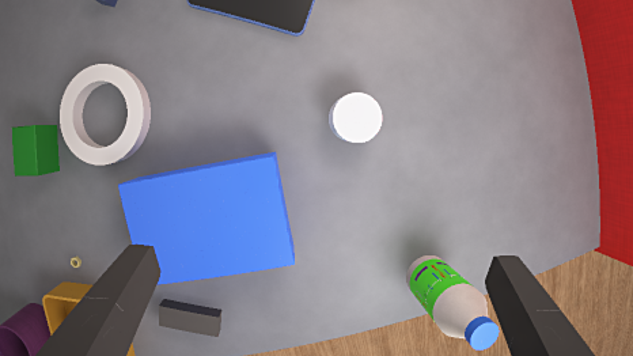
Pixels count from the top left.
Q1. Using the camera on the wrist, should the hand be nudged up or down to point right at the bottle located at (451, 302)?
Options: down | up
A1. down

Q2. Using the camera on the wrist, should the hand be nudged up or down to point right at the block located at (190, 318)?
Options: down | up
A2. down

Q3. Lateral offset, tool tip to the bottle located at (451, 302)?
Options: 11.7 cm right | 11.7 cm left
A3. 11.7 cm right

